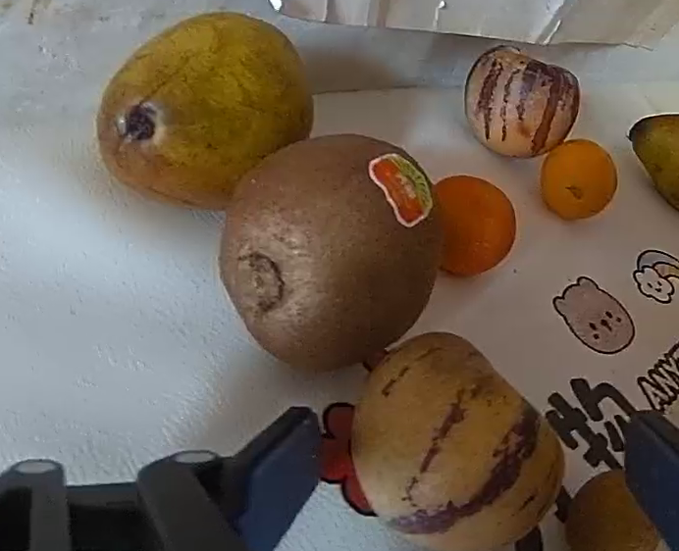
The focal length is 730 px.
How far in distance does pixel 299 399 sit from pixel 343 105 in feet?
0.459

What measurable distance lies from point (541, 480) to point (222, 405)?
75 millimetres

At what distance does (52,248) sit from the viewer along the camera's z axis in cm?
17.7

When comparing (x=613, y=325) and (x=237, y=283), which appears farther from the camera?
(x=613, y=325)

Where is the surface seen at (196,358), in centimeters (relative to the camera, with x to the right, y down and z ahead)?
(-3.5, 2.0, 17.6)

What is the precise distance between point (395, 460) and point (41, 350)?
84mm

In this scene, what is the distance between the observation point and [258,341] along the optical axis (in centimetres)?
17.4

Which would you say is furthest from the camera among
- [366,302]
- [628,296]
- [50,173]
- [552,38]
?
[552,38]

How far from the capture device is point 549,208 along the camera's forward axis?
0.296 m

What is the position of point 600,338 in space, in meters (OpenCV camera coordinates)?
(0.093, 0.023, 0.250)

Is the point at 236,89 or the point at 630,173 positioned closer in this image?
the point at 236,89

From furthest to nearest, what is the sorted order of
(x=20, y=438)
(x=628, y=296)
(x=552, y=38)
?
(x=552, y=38) → (x=628, y=296) → (x=20, y=438)

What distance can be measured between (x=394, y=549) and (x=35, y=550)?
10.3cm

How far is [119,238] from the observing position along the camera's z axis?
0.619 ft

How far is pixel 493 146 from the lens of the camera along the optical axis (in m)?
0.297

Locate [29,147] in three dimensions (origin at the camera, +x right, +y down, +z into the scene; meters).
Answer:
(-0.089, -0.035, 0.193)

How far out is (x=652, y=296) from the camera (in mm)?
287

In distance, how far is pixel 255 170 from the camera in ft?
0.558

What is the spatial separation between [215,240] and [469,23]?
14.6 centimetres

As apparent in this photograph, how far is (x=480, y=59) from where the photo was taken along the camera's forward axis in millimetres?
297

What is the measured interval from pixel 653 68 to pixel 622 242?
227mm

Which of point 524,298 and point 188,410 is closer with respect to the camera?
point 188,410

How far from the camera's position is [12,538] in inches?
3.47
